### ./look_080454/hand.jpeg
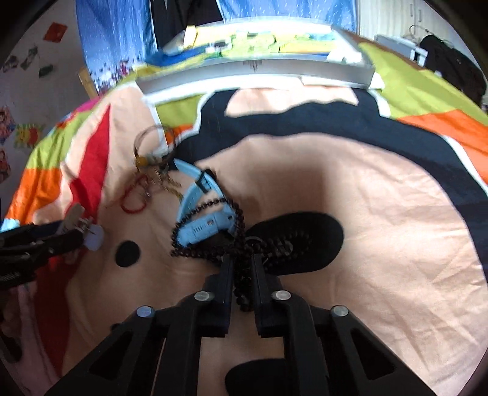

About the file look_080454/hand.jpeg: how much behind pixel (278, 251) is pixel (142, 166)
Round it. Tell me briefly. 6 cm more distance.
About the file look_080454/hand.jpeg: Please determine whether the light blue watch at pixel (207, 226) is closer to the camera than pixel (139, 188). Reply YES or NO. YES
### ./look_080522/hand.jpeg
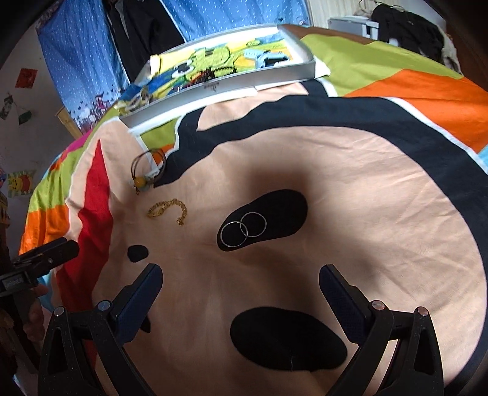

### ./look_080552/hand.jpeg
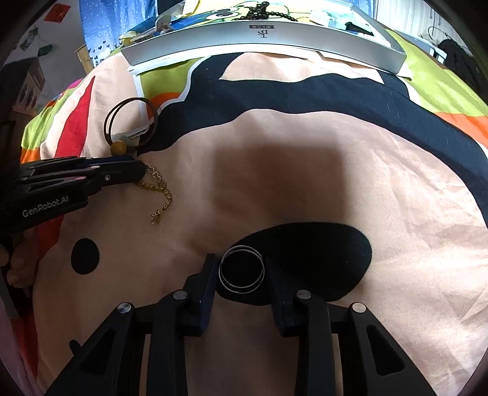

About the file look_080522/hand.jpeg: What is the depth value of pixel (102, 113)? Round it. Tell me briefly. 90 cm.
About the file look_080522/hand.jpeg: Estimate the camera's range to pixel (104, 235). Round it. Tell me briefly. It's roughly 24 cm from the lens.
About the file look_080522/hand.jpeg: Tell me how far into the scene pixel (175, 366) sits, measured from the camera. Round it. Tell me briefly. 12 cm, roughly.
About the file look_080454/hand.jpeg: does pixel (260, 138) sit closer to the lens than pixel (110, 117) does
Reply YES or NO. YES
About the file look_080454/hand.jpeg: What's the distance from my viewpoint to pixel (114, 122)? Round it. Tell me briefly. Roughly 25 cm from the viewpoint.
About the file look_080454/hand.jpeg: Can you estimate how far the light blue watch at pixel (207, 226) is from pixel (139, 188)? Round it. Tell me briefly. Close to 11 cm.
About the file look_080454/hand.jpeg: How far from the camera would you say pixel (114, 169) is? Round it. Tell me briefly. Close to 23 cm.
